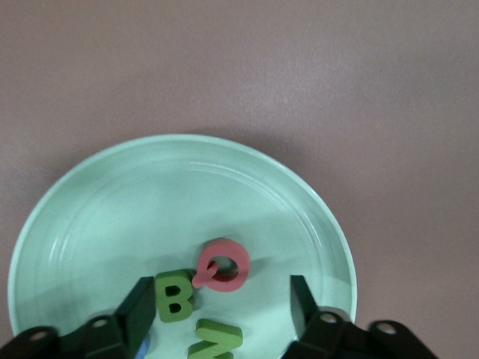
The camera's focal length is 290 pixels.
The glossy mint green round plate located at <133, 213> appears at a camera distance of 0.17 m.
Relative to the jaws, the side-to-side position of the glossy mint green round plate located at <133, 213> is 0.05 m to the left.
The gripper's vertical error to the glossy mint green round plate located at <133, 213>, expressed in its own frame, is 0.04 m up.
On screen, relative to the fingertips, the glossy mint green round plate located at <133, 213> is higher.
